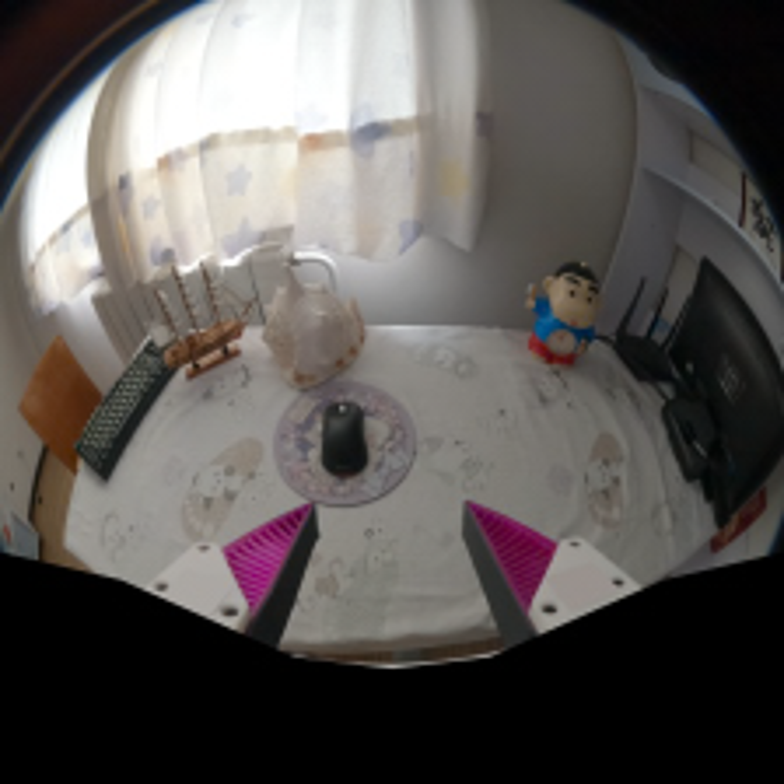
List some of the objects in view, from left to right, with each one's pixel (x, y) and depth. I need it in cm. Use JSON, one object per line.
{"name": "wooden model ship", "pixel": [194, 344], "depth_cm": 49.4}
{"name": "large seashell", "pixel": [309, 334], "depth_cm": 48.0}
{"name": "black computer mouse", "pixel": [344, 446], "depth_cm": 42.9}
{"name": "round purple mouse pad", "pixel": [390, 428], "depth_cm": 48.5}
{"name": "cartoon boy figurine", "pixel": [565, 316], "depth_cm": 50.4}

